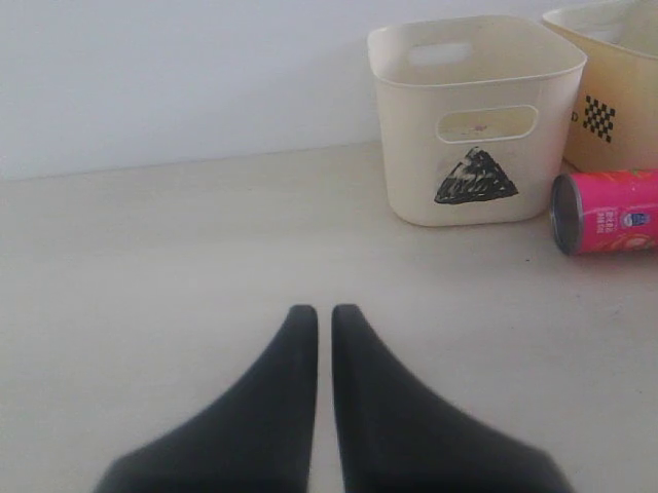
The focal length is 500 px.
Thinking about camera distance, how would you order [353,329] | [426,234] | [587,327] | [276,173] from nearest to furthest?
[353,329]
[587,327]
[426,234]
[276,173]

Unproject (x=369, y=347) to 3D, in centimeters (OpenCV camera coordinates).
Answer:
(0.8, 2.3, 9.4)

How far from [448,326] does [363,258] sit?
0.354ft

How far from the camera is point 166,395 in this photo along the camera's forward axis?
0.342 m

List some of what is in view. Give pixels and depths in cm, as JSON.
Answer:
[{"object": "checker-marked bin", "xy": [618, 112], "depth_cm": 43.6}, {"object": "pink tube", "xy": [607, 214], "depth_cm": 36.4}]

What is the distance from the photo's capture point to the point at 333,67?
2.029 feet

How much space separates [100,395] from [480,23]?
53.6 centimetres

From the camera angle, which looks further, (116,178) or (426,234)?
(116,178)

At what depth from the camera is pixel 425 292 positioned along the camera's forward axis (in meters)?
0.405

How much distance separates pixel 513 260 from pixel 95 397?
33.7 centimetres

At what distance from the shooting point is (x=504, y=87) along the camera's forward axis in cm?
37.7

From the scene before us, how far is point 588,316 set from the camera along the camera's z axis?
367 millimetres

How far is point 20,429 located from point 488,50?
576 millimetres

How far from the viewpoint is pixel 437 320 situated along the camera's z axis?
37.6 cm

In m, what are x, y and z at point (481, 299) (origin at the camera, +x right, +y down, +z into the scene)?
(0.120, 0.058, 0.392)

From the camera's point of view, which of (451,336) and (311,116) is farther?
(311,116)

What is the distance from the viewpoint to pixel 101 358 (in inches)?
14.84

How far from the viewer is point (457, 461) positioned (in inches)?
2.16
